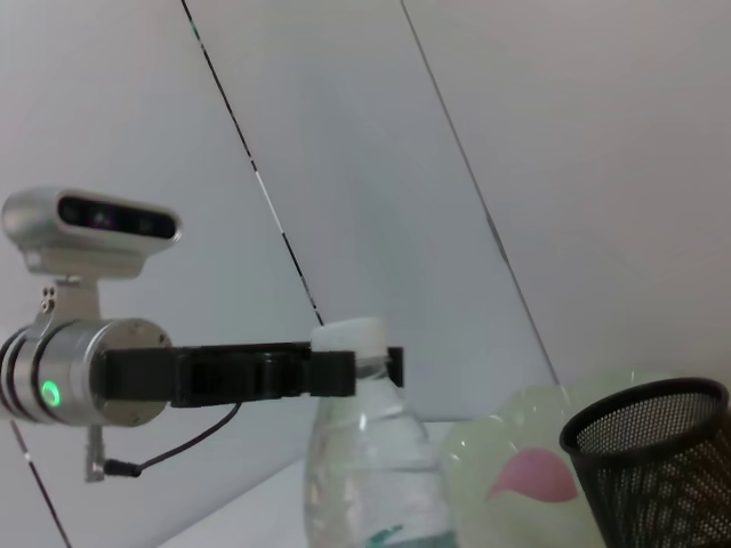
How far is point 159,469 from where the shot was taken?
34.11 inches

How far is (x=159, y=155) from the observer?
0.917 metres

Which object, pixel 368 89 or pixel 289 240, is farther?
pixel 289 240

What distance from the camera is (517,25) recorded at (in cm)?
57.2

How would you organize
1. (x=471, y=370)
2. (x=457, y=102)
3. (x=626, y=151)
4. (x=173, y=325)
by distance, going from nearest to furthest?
1. (x=626, y=151)
2. (x=457, y=102)
3. (x=471, y=370)
4. (x=173, y=325)

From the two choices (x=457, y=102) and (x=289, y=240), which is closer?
(x=457, y=102)

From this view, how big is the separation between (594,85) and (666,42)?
2.52 inches

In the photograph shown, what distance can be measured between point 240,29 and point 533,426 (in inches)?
24.34

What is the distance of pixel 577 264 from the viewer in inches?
24.05

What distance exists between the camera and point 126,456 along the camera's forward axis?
84.9 cm

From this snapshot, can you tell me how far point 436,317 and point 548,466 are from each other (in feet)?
1.065

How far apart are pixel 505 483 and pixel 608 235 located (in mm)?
226

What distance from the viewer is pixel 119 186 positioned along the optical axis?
88.5cm

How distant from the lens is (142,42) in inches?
36.33

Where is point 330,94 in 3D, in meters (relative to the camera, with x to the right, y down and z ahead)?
(-0.049, -0.209, 0.796)

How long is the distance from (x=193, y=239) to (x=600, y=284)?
54.7 centimetres

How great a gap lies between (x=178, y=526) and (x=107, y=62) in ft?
1.956

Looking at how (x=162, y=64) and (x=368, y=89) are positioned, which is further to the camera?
(x=162, y=64)

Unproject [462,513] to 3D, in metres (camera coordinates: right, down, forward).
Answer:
(0.066, 0.176, 0.515)

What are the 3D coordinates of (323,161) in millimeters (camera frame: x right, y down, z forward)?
(-61, -141, 853)

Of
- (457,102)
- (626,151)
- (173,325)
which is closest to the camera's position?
(626,151)

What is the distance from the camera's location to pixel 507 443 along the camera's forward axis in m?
0.574

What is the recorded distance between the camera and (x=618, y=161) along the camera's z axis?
0.546 m
